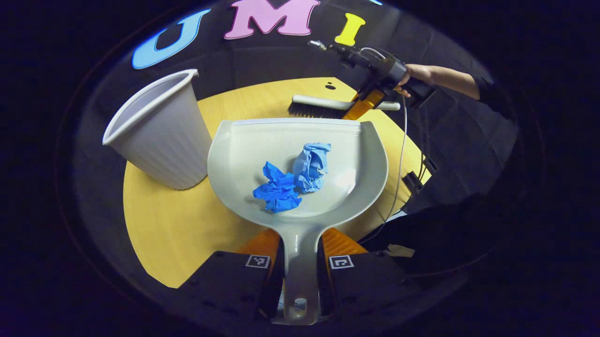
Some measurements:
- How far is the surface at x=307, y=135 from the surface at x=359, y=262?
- 135 millimetres
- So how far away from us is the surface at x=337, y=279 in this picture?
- 53 millimetres
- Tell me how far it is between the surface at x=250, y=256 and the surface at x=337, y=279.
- 50 millimetres
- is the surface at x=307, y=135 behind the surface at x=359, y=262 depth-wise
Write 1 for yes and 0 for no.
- 1
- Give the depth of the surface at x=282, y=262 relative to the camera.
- 85 millimetres
